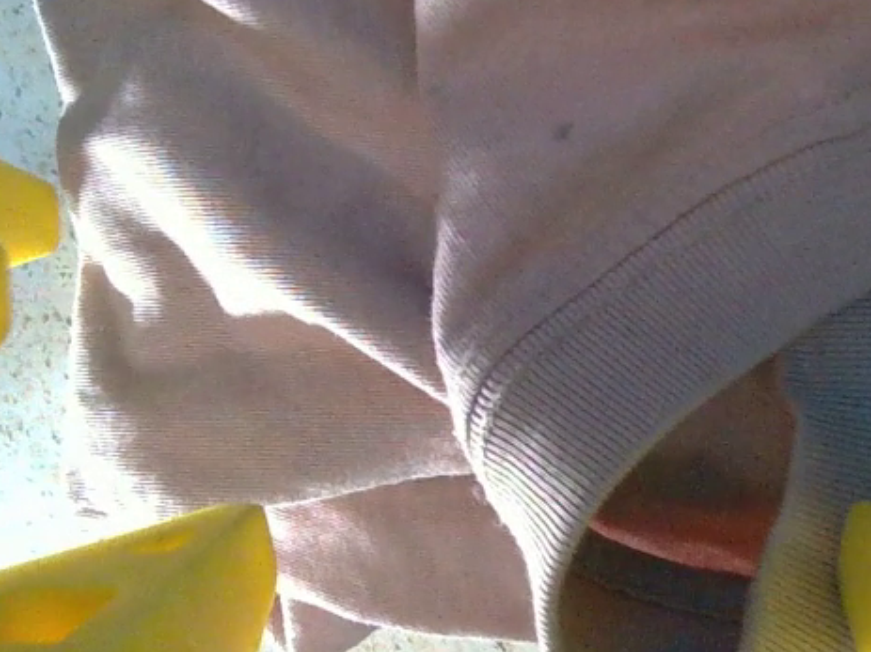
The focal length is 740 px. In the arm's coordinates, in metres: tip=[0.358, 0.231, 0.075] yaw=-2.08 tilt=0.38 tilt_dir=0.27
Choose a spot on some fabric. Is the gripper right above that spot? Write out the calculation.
Fabric: pixel (488, 126)
Where the gripper would land: (553, 538)
Error right in the picture ≈ -0.015 m
Error up in the picture ≈ 0.051 m
Picture right, in the arm's axes = (cos(yaw), sin(yaw)) = (cos(-2.08), sin(-2.08)) = (-0.487, -0.873)
Picture up, in the arm's axes = (-sin(yaw), cos(yaw)) = (0.873, -0.487)
Move = error right × picture right + error up × picture up = -0.015 × (-0.487, -0.873) + 0.051 × (0.873, -0.487) = (0.052, -0.012) m
New position = tip + move = (0.358, 0.231) + (0.052, -0.012) = (0.410, 0.219) m
Distance to move = √(0.052² + (-0.012)²) = 0.053 m
Lined up (within 0.02 m)? 0.053 ≥ 0.02, so no
